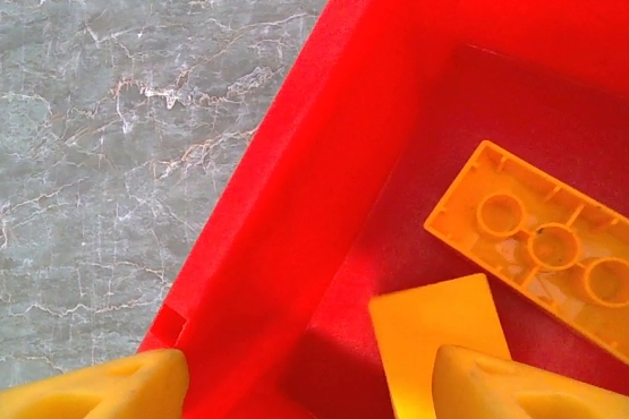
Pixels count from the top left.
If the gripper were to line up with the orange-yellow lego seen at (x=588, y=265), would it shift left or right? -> right
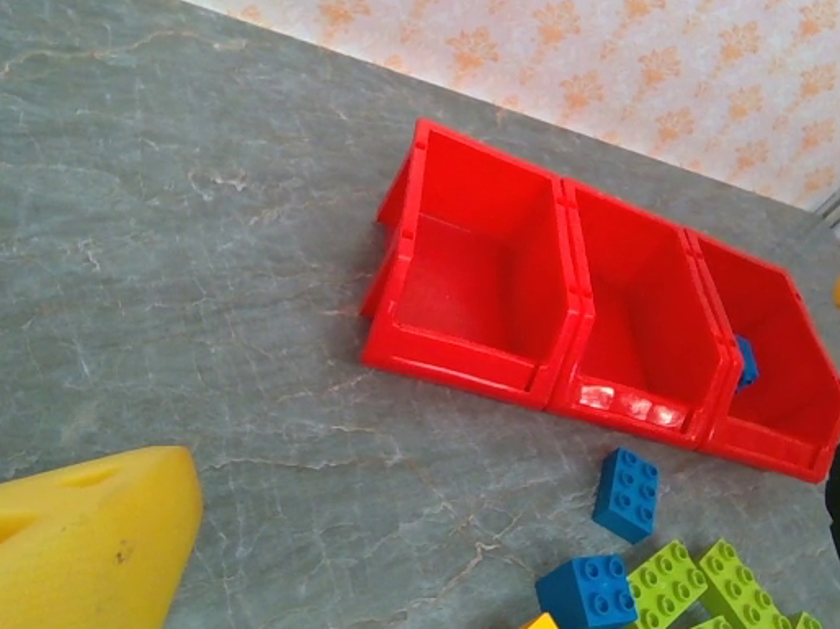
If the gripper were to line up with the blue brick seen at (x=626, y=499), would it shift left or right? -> right
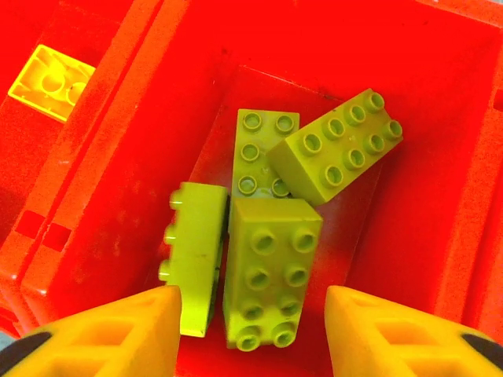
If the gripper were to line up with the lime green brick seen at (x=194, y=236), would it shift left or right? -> left
